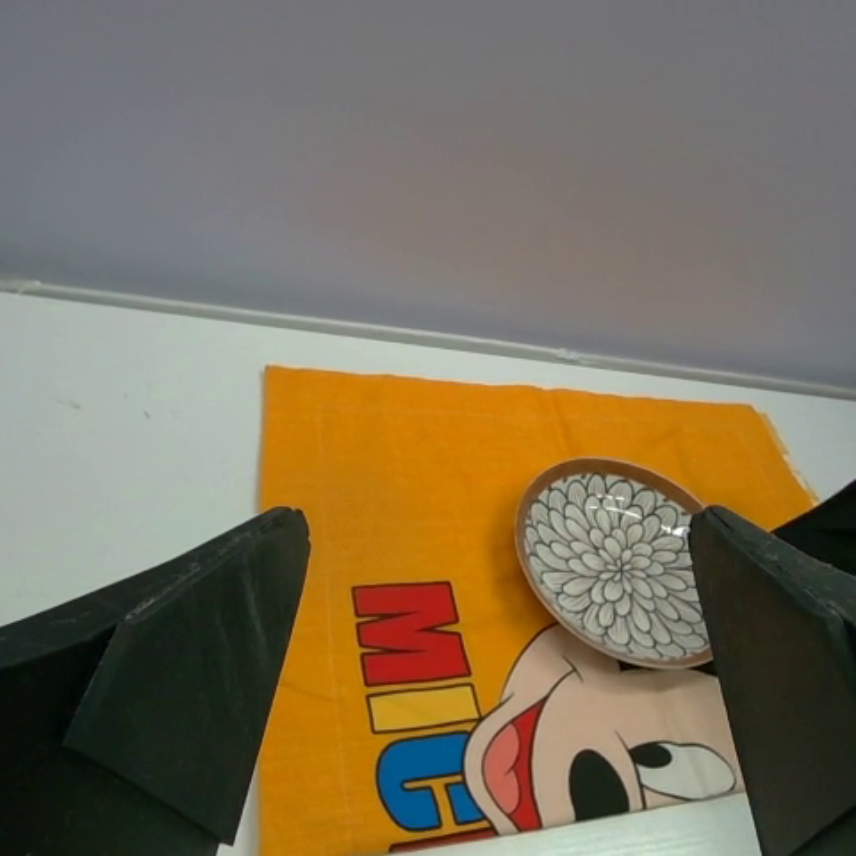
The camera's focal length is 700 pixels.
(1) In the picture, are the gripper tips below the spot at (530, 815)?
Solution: No.
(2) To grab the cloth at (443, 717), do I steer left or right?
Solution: Going by the photo, left.
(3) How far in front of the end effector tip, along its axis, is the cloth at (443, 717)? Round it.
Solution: That'd be 6 centimetres.
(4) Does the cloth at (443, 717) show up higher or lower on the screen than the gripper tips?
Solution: The cloth at (443, 717) is lower in the 2D image.
